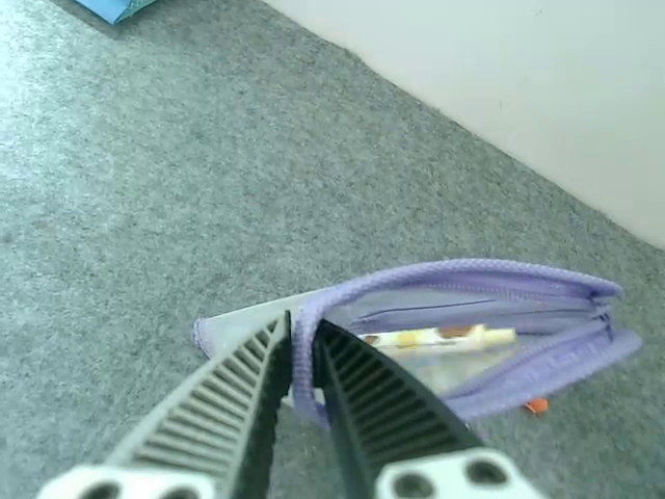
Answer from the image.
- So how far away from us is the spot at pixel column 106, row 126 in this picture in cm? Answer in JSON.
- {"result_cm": 34.6}
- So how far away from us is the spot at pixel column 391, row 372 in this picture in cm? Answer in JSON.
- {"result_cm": 10.7}
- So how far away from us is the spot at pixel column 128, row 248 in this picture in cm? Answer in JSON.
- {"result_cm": 30.9}
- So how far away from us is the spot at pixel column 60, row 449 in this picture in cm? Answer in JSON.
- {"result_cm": 24.7}
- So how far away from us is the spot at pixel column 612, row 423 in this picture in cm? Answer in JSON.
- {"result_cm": 38.6}
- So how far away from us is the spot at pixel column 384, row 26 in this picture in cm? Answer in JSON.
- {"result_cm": 45.1}
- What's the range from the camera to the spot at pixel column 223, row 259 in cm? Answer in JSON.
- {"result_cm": 33.0}
